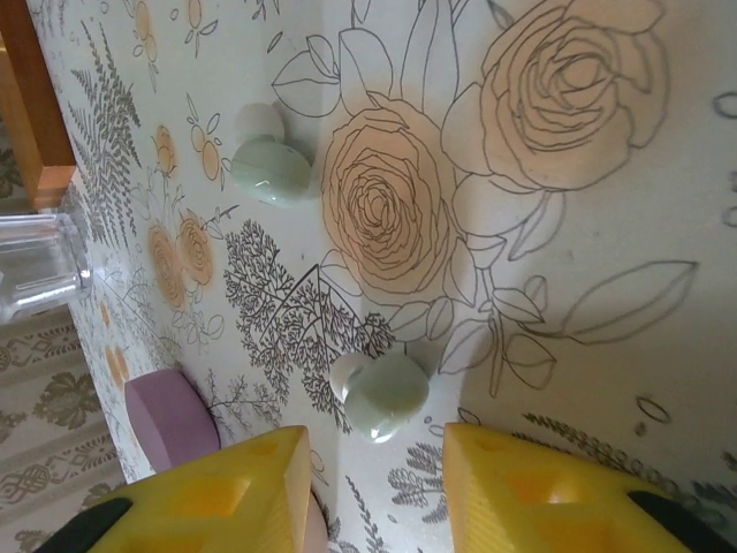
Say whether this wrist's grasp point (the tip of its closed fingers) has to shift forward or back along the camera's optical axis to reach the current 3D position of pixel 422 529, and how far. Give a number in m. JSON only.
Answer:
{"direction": "forward", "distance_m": 0.018}

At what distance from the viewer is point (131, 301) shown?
0.266m

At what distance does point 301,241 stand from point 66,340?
1.814 feet

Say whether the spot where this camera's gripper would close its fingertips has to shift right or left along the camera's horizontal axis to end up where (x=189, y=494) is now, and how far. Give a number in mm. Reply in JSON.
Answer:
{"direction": "left", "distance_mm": 29}

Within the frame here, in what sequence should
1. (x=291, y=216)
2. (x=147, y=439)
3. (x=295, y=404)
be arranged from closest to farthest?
1. (x=291, y=216)
2. (x=295, y=404)
3. (x=147, y=439)

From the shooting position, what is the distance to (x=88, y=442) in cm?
53.6

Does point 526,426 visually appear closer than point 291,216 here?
Yes

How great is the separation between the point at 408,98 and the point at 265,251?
6.9 cm

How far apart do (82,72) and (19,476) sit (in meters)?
0.485

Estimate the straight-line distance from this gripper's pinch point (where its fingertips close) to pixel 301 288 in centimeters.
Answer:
4.9

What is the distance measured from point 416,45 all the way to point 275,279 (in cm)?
7.8

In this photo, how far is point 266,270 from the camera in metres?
0.136

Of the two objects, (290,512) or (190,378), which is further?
(190,378)

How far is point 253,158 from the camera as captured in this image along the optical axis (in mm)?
101

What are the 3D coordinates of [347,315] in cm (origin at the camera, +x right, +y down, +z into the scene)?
(-0.6, 1.0, 11.1)

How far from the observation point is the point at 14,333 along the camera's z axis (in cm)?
50.8

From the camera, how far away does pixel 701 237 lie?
5.4 centimetres

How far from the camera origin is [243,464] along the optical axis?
0.073 m

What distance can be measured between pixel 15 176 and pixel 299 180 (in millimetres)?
599

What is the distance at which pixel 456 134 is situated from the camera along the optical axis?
0.076 m

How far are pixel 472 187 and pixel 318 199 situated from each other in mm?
44

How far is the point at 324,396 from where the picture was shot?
0.129 meters

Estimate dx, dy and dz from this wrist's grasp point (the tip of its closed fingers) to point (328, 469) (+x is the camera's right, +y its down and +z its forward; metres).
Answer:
(-0.015, 0.024, 0.045)

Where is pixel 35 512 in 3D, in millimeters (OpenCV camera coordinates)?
(-375, 263, 496)

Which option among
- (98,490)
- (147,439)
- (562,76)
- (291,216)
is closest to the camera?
(562,76)

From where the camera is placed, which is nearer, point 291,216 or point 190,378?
point 291,216

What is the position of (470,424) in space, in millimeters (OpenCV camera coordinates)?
(20, 29, 89)
